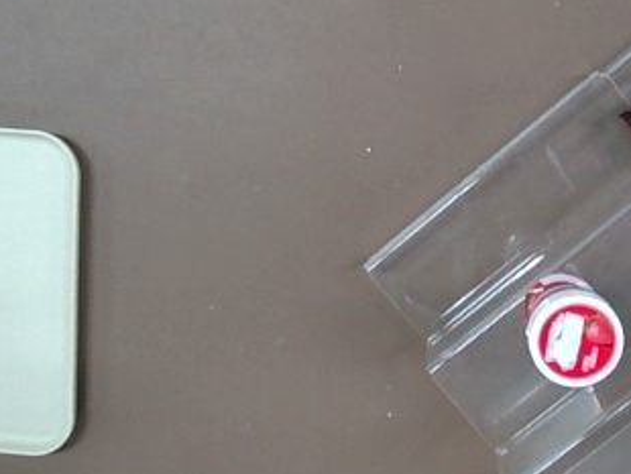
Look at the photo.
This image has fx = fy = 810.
- the surface at (300,428) camera distance: 64.9 cm
- camera depth of the surface at (251,304): 64.3 cm
- distance from camera to the surface at (45,468): 70.0 cm
- range the surface at (414,411) to the surface at (192,100): 29.2 cm
- camera-to-surface at (192,100) distance: 62.9 cm
- distance camera to the surface at (310,9): 60.0 cm
- true distance the surface at (300,428) to the surface at (310,9): 32.3 cm
- the surface at (251,304) to the surface at (288,249) dist: 5.3 cm
